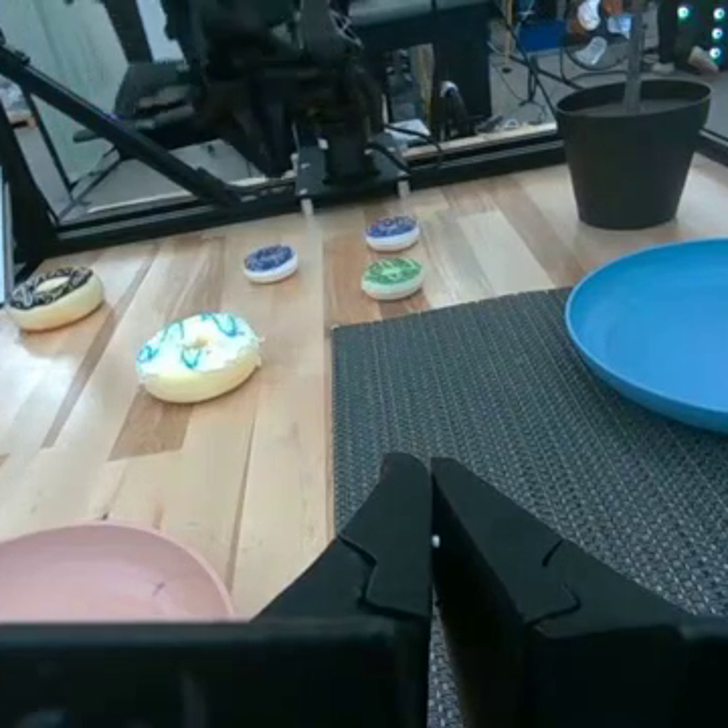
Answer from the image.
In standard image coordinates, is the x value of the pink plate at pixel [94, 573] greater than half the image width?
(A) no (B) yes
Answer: A
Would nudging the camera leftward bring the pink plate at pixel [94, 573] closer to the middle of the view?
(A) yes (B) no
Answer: A
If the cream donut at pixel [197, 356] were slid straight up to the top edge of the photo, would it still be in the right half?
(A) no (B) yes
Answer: A
